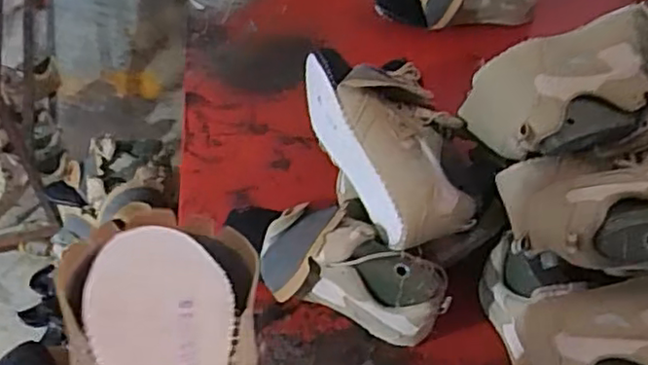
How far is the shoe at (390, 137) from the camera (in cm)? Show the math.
Opposite edges: (326, 48), (451, 235)
Real size parallel to the image plane ≈ 24.5 cm
Size in the image = √((451 − 326)² + (235 − 48)²) = 225 px
Focal length ≈ 660 px
Depth = focal length × real size / size in the image = 660 × 24.5 / 225 = 71.9 cm
